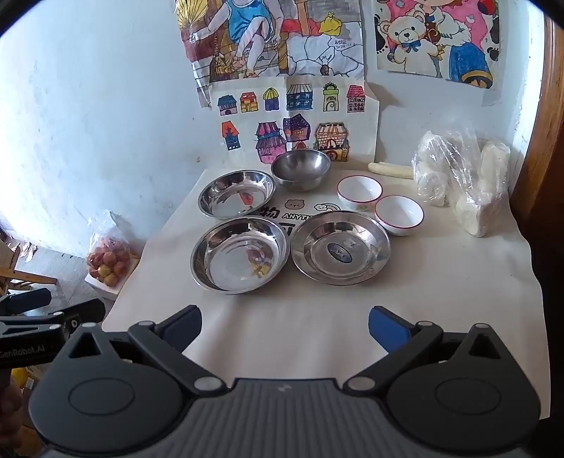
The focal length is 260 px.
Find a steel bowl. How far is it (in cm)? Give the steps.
Location: (298, 169)
Edges: (271, 170), (328, 170)
Span in pixels = 328 - 271 = 57 px
True span ≈ 12.1 cm
Depth = focal length * true span / span in pixels = 260 * 12.1 / 57 = 55.2 cm
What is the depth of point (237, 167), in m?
0.664
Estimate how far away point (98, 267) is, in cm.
100.7
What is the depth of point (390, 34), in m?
0.340
